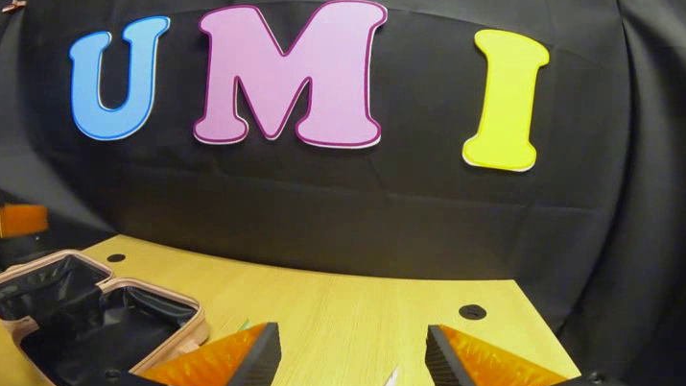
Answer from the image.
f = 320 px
Seen from the camera, the point at (521, 131) lies at a depth of 20 in.
The point at (251, 307) appears at a camera distance of 21 in.
Comparing the point at (187, 168) with the point at (446, 68), the nearer to the camera is the point at (446, 68).
Measured point to point, the point at (521, 131) and the point at (533, 151) are 2 in apart.
Measured from the camera, the point at (542, 129) is 20 in away.
